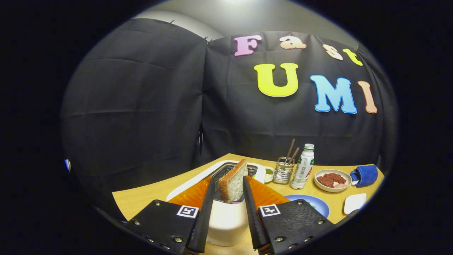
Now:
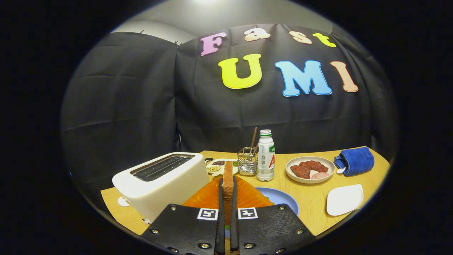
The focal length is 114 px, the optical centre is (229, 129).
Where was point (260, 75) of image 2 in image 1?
[296, 86]
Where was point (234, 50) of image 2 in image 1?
[270, 56]
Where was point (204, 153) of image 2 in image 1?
[230, 156]
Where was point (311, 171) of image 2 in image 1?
[334, 182]
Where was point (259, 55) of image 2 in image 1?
[296, 65]
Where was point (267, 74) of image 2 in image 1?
[301, 86]
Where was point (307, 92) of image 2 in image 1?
[336, 109]
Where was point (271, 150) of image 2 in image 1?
[311, 162]
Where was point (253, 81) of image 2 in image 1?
[289, 91]
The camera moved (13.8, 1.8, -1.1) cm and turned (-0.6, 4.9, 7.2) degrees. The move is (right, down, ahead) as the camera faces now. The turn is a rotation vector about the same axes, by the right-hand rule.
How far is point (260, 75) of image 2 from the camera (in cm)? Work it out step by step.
Same point in image 1: (296, 86)
Lens distortion: too large to triangulate
Depth ≈ 62.2 cm
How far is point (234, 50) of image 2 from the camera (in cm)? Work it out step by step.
Same point in image 1: (270, 56)
Lens distortion: too large to triangulate
Depth ≈ 66.2 cm
